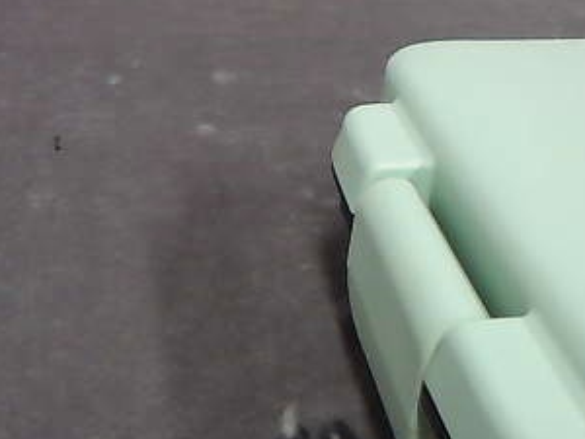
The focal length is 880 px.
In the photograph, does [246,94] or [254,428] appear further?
[246,94]

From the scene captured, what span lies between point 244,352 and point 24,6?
0.386 metres

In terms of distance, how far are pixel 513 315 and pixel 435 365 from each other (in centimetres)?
2.5

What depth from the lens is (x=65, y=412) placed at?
0.293 metres

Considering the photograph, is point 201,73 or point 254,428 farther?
point 201,73

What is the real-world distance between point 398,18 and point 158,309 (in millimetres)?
367

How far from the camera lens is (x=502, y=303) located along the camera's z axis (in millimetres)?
228

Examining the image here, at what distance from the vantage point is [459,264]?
0.246m

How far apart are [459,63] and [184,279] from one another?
13.7cm

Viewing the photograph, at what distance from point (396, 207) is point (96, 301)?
13.5 cm

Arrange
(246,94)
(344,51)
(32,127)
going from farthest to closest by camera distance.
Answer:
(344,51), (246,94), (32,127)

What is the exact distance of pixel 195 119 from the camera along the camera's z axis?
0.479 m

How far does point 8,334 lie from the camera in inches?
12.74

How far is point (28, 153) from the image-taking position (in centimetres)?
43.8

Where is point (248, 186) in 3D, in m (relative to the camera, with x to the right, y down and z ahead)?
(-0.021, -0.016, 0.422)

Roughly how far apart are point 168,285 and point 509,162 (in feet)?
0.498

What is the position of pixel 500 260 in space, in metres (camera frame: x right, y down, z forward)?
(0.055, 0.011, 0.233)

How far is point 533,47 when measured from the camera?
346 mm

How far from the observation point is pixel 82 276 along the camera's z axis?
356 mm

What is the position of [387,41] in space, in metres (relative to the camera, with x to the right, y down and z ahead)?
(0.063, -0.118, 0.591)

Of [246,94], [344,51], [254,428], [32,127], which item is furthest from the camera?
[344,51]

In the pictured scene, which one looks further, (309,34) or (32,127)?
(309,34)

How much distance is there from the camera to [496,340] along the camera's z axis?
0.205 m
